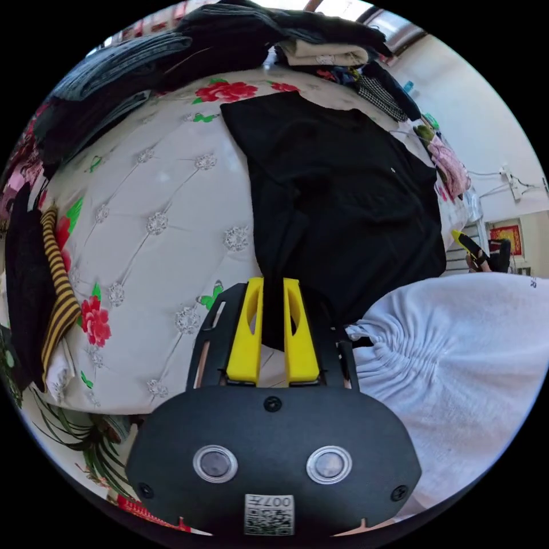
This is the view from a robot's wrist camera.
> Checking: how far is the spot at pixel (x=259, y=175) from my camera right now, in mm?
262mm.
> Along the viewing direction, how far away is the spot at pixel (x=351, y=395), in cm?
4.7cm.
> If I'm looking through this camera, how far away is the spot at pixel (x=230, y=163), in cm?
25.5cm.
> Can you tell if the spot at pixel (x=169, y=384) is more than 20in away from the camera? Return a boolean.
False
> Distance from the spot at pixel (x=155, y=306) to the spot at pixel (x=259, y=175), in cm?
29.0cm.
